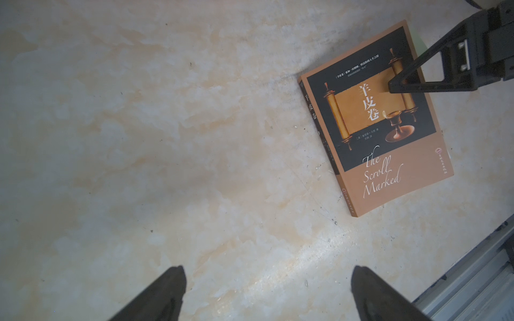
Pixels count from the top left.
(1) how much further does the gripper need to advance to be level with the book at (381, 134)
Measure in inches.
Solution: The book at (381, 134): 7.0 in.
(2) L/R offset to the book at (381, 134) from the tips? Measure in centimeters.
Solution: Just about 17.1 cm to the right.
